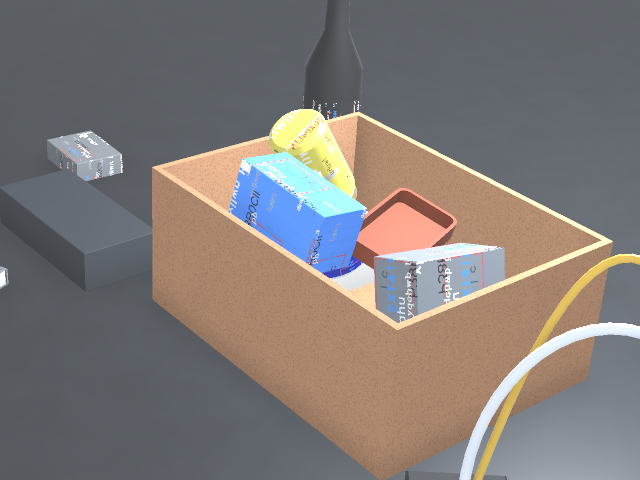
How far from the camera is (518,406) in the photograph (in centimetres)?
130.4

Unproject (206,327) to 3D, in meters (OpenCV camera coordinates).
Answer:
(-0.124, 0.096, 1.383)

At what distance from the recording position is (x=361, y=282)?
150.9cm

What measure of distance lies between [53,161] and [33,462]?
2.182ft

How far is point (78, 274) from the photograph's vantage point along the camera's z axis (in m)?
1.47

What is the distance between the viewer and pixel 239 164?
4.772ft

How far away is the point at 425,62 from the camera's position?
7.274ft

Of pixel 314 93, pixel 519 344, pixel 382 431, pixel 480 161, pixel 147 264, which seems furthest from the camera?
pixel 480 161

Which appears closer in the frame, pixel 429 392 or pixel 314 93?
pixel 429 392

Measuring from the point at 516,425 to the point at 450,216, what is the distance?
9.72 inches

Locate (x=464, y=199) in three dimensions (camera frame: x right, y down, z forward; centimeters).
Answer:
(16.5, -4.6, 143.8)

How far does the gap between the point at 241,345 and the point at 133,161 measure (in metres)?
0.54

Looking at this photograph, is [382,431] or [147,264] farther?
[147,264]

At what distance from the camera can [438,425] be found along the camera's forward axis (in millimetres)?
1222

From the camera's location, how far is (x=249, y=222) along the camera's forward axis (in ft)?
4.37

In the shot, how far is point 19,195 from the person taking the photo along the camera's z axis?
5.135 ft

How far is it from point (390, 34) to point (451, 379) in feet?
4.08

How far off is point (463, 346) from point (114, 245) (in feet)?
1.56

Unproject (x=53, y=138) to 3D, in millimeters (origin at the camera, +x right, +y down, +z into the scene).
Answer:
(-374, -143, 1773)

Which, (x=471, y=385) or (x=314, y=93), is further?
(x=314, y=93)

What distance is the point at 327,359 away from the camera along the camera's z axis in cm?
121.6

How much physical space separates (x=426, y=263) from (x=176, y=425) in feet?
0.97

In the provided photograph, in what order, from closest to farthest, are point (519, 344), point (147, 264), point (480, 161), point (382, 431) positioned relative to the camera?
point (382, 431) → point (519, 344) → point (147, 264) → point (480, 161)
